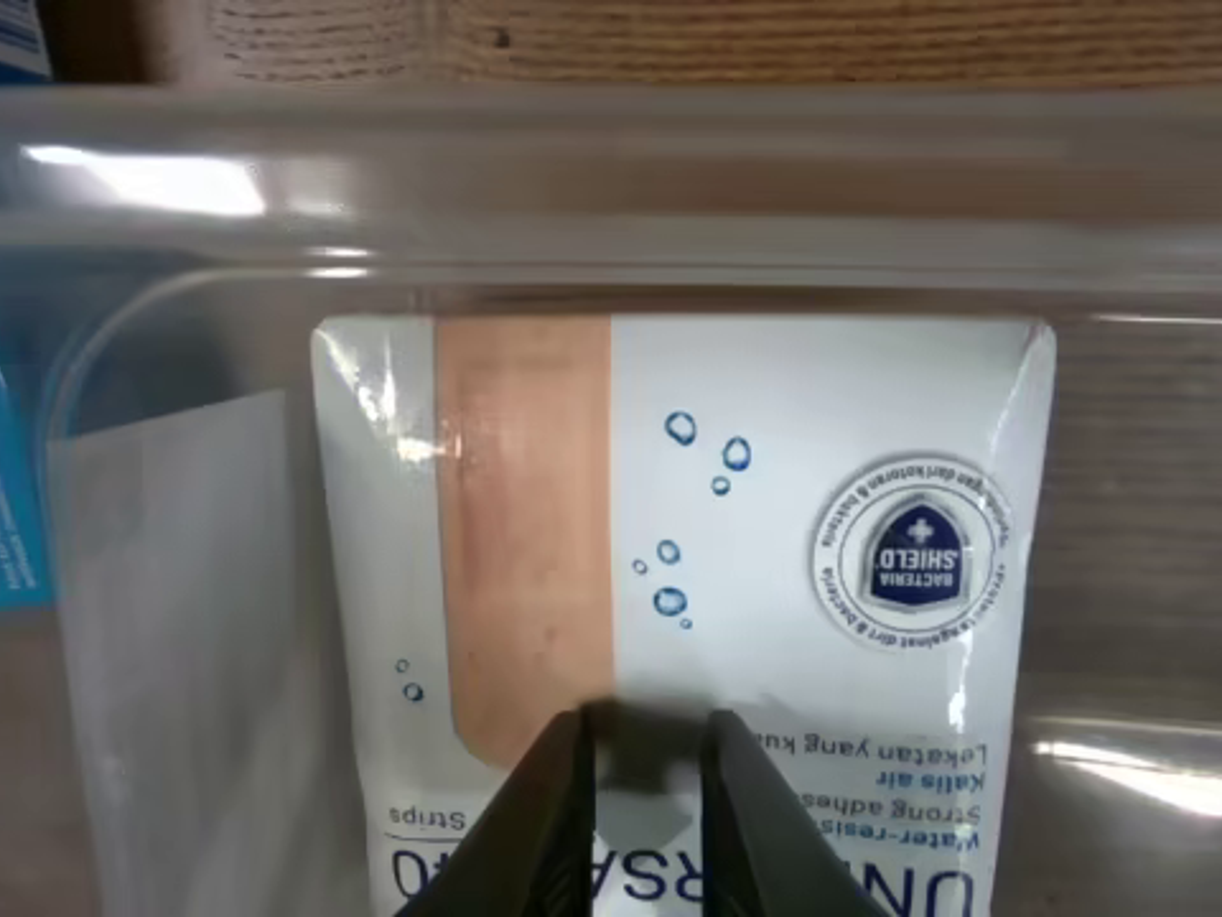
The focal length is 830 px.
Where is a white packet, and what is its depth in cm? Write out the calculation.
Position in the image: (711, 500)
Edges: (343, 614), (1018, 617)
Size in the image = √((1018 - 343)² + (617 - 614)²) = 675 px
True size ≈ 8.2 cm
Depth = focal length × true size / size in the image = 830 × 8.2 / 675 = 10.1 cm
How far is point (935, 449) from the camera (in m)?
0.089
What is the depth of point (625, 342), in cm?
9.0
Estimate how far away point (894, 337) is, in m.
0.087
